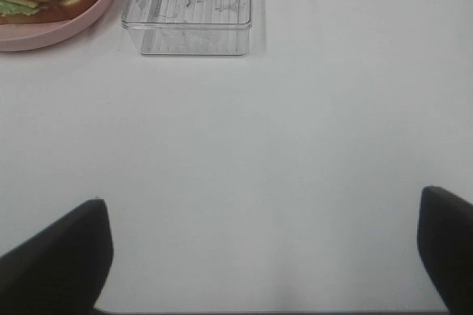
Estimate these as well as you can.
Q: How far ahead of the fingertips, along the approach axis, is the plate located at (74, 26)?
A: Approximately 0.352 m.
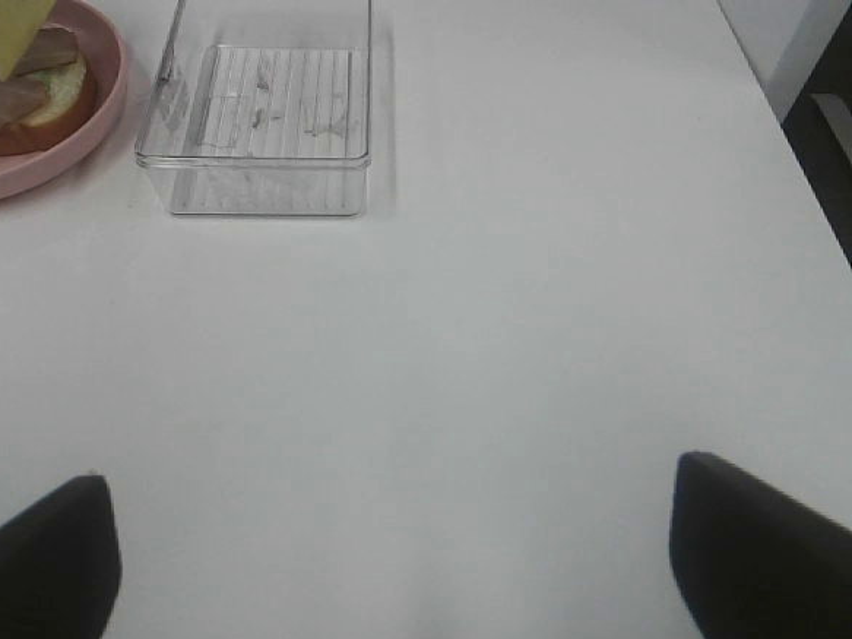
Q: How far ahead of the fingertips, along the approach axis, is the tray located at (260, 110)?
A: Approximately 0.424 m.
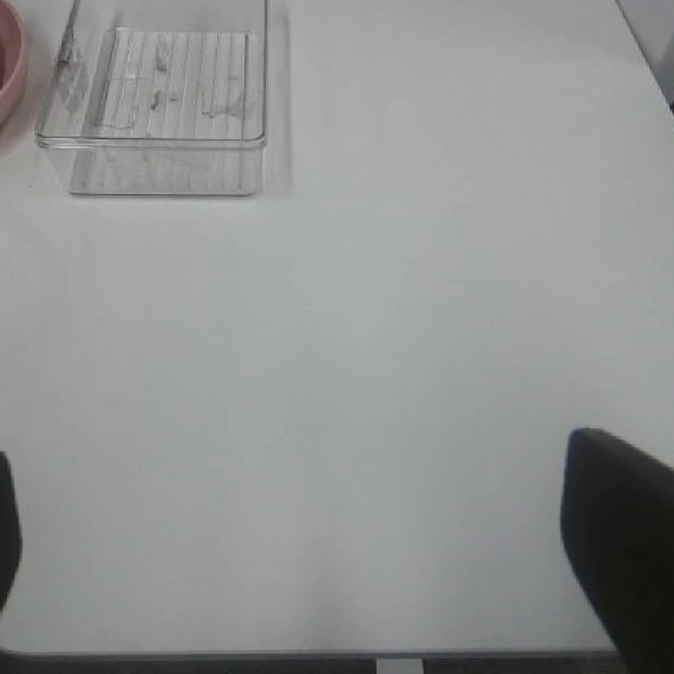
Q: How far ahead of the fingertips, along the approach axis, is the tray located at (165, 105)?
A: Approximately 0.412 m.
